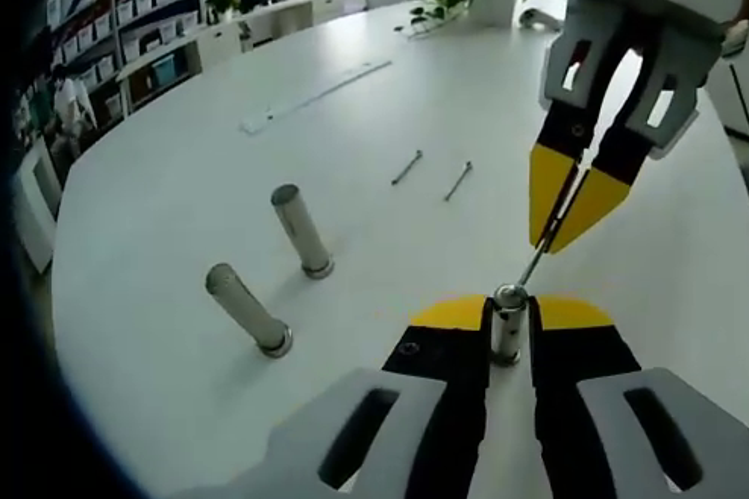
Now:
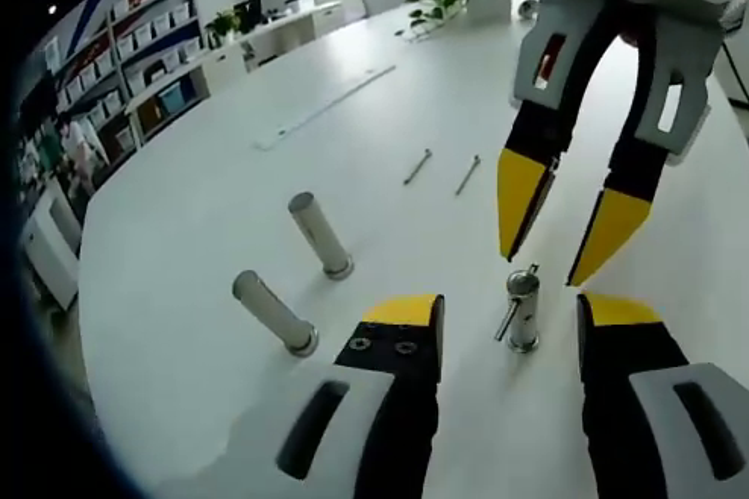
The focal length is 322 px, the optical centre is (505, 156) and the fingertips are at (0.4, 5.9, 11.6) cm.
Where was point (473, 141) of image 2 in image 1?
[467, 147]
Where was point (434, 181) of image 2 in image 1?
[423, 184]
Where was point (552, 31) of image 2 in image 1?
[579, 37]
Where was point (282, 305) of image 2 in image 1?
[256, 302]
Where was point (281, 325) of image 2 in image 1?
[254, 323]
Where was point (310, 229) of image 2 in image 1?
[291, 224]
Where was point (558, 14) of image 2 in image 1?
[584, 22]
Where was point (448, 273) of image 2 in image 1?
[434, 279]
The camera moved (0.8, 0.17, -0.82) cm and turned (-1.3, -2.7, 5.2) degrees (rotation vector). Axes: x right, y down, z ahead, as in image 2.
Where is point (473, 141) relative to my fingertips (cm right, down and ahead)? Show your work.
In image 1: (467, 147)
Lens distortion: small
Corrected for the turn = (467, 147) rotated by (1.3, 2.7, -5.2) degrees = (481, 143)
Disparity in x = 481 − 473 = 8 px, too small to triangulate
Depth by eye ≈ 33.1 cm
Right of the camera = (x − centre x) × depth / focal length = (473 − 505) × 33.1 / 322 = -3.3 cm
Down from the camera = (y − centre y) × depth / focal length = (141 − 156) × 33.1 / 322 = -1.5 cm
Offset = (right, down, depth) − fingertips = (-3.3, -1.5, 33.1) − (0.4, 5.9, 11.6) = (-3.7, -7.4, 21.5) cm
Is that point where the fingertips would close? no
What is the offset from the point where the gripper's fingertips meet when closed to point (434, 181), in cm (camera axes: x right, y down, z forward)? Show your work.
In image 1: (423, 184)
Lens distortion: small
Corrected for the turn = (423, 184) rotated by (1.3, 2.7, -5.2) degrees = (442, 183)
Disparity in x = 442 − 434 = 8 px, too small to triangulate
Depth by eye ≈ 28.1 cm
Right of the camera = (x − centre x) × depth / focal length = (434 − 505) × 28.1 / 322 = -6.2 cm
Down from the camera = (y − centre y) × depth / focal length = (181 − 156) × 28.1 / 322 = 2.2 cm
Offset = (right, down, depth) − fingertips = (-6.2, 2.2, 28.1) − (0.4, 5.9, 11.6) = (-6.6, -3.7, 16.5) cm
Is that point where the fingertips would close? no
